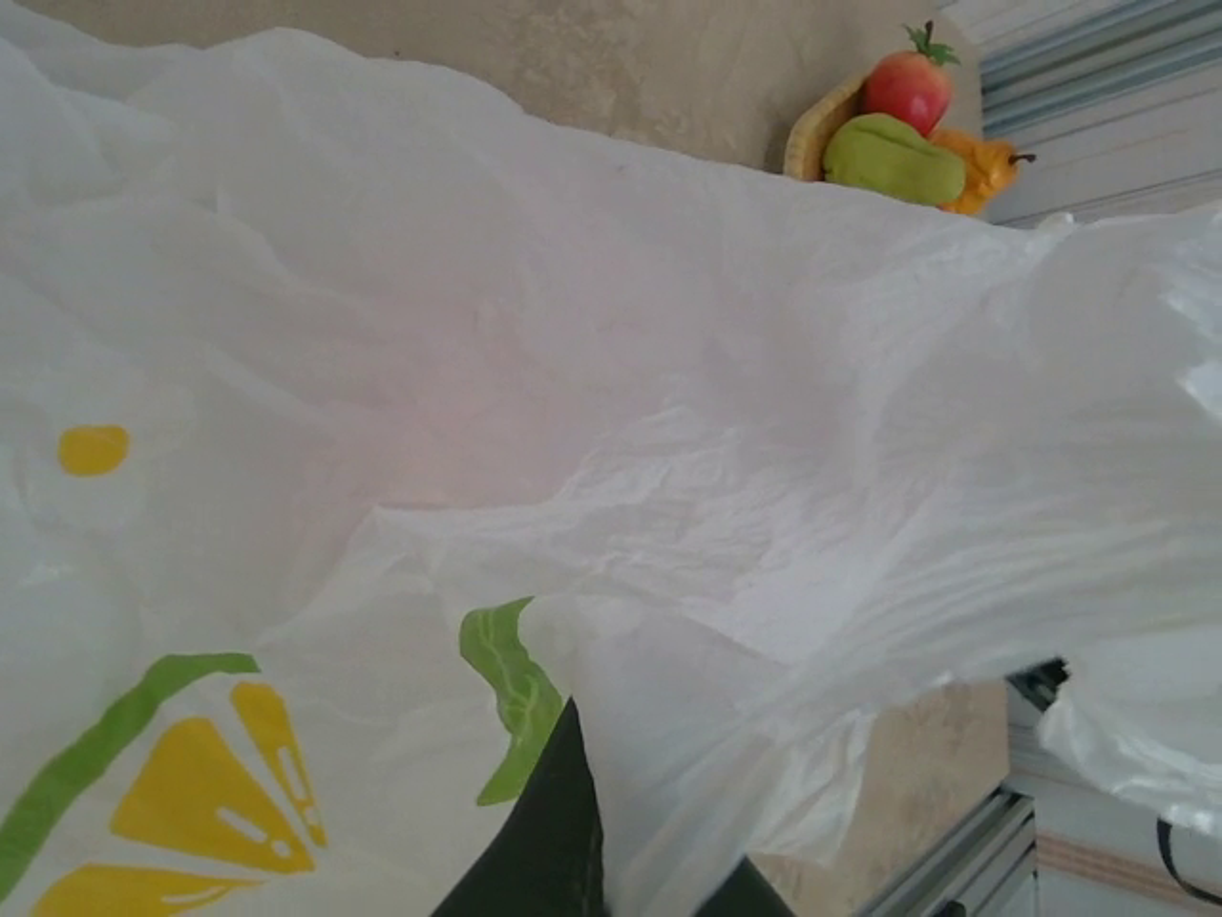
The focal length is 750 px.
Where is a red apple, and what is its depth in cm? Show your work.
Pixel: (909, 86)
Endpoints: (883, 61), (951, 87)
Apparent size = sqrt((951 - 883)^2 + (87 - 61)^2) = 73 px
Physical size: about 4.6 cm
Distance = focal length * physical size / apparent size = 750 * 4.6 / 73 = 47.3 cm
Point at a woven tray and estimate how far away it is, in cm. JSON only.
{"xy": [825, 119], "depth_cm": 45.7}
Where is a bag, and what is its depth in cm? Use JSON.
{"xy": [434, 411], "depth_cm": 26.3}
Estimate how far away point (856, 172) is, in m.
0.449
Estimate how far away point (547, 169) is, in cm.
30.3
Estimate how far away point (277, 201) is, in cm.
23.4
